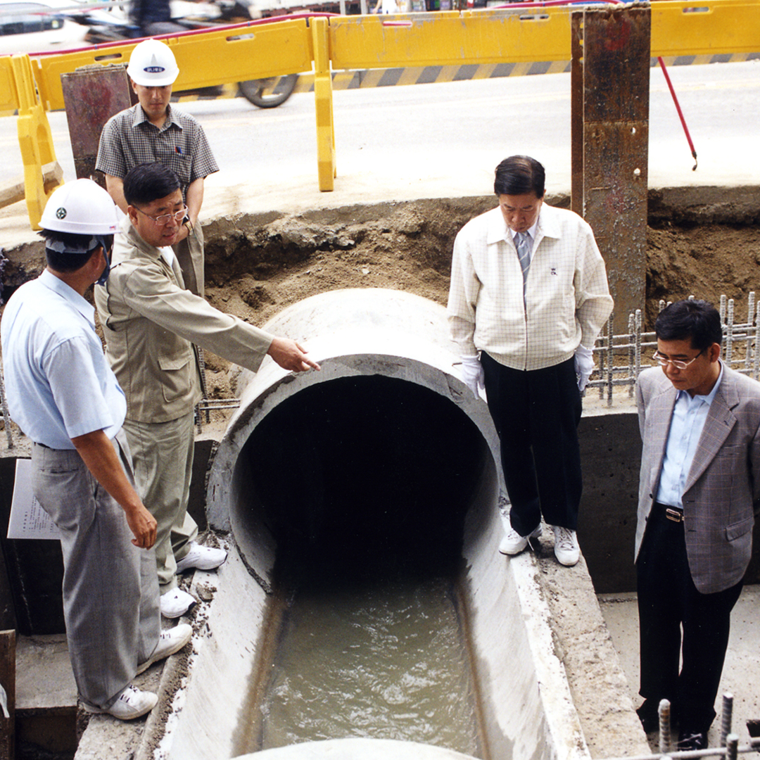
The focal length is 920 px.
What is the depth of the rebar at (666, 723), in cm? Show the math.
Edges: (663, 699), (665, 753)
Physical size ≈ 13.7 cm
Apparent size = √((665 − 663)² + (753 − 699)²) = 54 px
Depth = focal length × physical size ÷ apparent size = 920 × 13.7 ÷ 54 = 233.4 cm
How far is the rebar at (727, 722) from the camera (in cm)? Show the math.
Edges: (727, 691), (725, 746)
Physical size ≈ 13.8 cm
Apparent size = √((727 − 725)² + (746 − 691)²) = 55 px
Depth = focal length × physical size ÷ apparent size = 920 × 13.8 ÷ 55 = 230.8 cm
